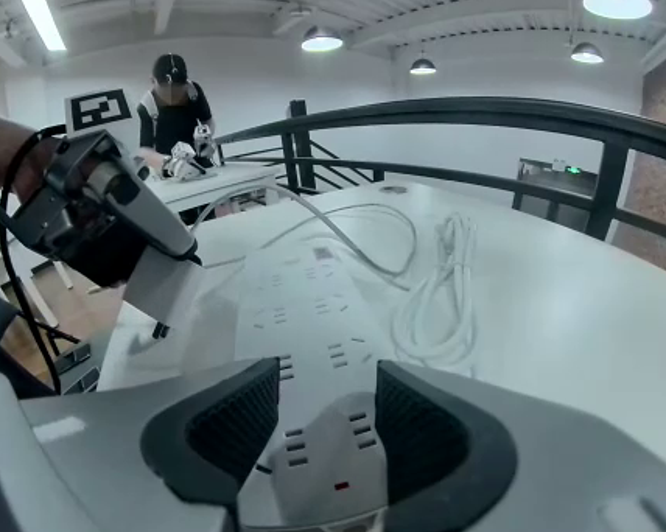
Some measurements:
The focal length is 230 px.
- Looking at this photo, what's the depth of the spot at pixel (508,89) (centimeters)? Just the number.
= 312
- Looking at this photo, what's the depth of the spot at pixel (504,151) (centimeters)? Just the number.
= 377
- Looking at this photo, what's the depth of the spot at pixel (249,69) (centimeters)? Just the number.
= 272
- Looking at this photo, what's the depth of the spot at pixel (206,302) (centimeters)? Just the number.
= 22
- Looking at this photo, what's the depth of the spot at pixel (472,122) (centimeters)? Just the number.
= 55
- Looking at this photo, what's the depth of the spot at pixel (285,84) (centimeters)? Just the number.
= 311
